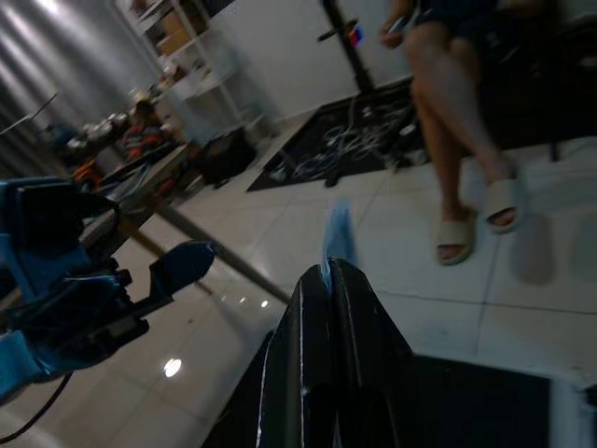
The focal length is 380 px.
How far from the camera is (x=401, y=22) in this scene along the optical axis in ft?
4.29

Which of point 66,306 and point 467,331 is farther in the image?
point 467,331

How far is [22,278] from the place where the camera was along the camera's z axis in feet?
0.87

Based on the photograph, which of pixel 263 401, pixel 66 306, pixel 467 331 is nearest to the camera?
pixel 263 401

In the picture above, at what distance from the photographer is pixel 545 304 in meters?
0.89

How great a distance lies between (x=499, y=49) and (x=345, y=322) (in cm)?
128.7

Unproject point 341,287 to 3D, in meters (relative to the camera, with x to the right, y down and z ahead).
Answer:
(0.010, 0.016, 0.087)

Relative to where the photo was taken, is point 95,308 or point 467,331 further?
point 467,331

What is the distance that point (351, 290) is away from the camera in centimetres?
8.6

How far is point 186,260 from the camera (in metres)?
0.32

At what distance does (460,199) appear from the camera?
121.1 centimetres

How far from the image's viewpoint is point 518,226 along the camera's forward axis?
3.164 ft

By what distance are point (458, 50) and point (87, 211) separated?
1076 millimetres

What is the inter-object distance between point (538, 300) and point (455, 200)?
392mm

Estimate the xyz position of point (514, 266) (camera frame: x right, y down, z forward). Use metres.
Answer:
(0.582, 0.133, 1.014)

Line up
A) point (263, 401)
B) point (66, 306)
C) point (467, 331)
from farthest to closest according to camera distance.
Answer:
1. point (467, 331)
2. point (66, 306)
3. point (263, 401)

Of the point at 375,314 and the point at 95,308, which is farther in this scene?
the point at 95,308

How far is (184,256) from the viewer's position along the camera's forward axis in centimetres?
31.6

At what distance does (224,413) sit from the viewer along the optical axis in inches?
46.37

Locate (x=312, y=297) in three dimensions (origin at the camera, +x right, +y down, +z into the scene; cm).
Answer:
(0.3, 1.8, 8.6)

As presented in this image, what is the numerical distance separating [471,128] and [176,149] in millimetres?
802

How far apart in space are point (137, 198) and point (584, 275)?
43.37 inches

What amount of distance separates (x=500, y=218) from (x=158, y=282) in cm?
92.7
